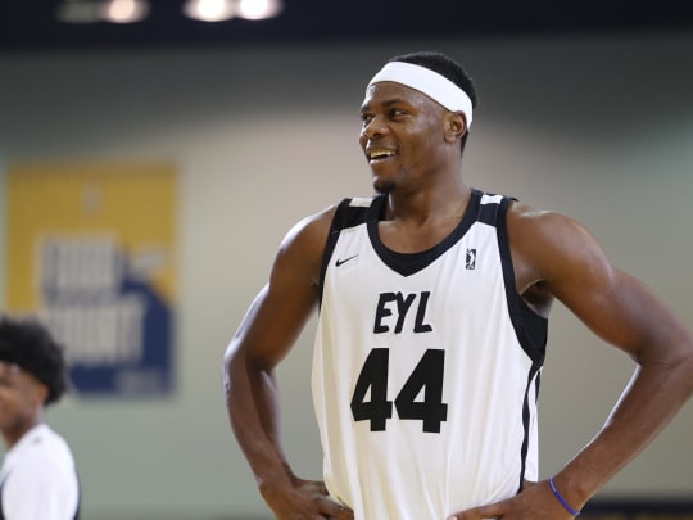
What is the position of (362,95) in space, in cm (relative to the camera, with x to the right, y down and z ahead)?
(10, -100, 1631)

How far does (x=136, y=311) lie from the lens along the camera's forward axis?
16371 mm

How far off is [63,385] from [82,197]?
23.8ft

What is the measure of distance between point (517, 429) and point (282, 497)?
1.84 feet

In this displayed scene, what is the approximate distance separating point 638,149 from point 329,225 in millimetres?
10164

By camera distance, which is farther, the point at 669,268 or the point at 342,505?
the point at 669,268

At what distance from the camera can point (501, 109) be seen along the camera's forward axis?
52.9 ft

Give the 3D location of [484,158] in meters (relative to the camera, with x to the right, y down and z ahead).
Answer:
(0.83, -0.61, 16.02)

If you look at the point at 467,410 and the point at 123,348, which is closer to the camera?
the point at 467,410

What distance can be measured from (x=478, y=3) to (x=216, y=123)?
7.57 feet

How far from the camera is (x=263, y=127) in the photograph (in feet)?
54.3

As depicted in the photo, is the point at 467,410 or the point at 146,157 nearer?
the point at 467,410

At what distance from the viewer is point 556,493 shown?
17.2 feet

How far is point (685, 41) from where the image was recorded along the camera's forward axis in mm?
15912

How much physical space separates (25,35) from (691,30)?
4.06m

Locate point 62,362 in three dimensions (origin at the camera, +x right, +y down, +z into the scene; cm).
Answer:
(-102, 37, 954)

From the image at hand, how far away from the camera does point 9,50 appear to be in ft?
55.8

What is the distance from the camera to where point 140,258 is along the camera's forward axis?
16.4m

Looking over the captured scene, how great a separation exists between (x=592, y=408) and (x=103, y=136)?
12.0 feet

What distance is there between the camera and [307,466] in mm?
15874

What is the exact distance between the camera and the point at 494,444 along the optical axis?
17.5 ft
